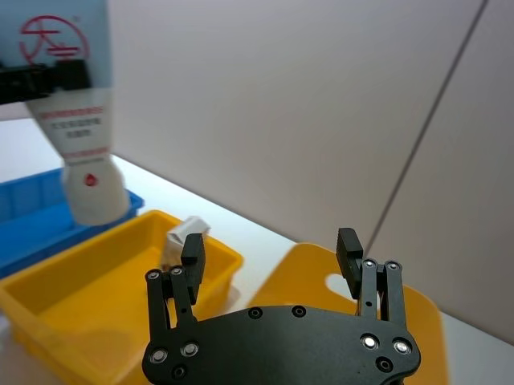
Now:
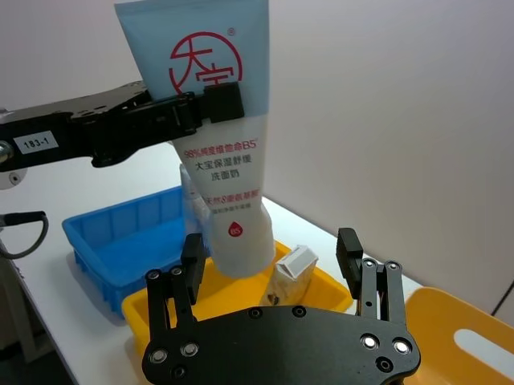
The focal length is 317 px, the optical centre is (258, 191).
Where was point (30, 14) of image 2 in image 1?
out of view
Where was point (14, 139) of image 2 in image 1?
out of view
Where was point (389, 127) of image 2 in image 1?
[273, 107]
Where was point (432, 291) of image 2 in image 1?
[307, 246]
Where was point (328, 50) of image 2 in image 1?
[215, 30]
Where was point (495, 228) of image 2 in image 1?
[358, 193]
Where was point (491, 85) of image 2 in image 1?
[349, 71]
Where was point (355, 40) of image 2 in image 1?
[239, 23]
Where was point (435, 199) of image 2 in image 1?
[313, 170]
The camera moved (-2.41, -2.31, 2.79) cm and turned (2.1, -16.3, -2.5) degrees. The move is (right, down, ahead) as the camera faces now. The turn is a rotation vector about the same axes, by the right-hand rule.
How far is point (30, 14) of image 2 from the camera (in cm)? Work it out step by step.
Same point in image 1: out of view, so can't triangulate
Depth by eye ≈ 68.2 cm
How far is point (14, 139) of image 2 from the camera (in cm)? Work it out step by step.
Same point in image 1: out of view, so can't triangulate
Depth by eye ≈ 15.4 cm
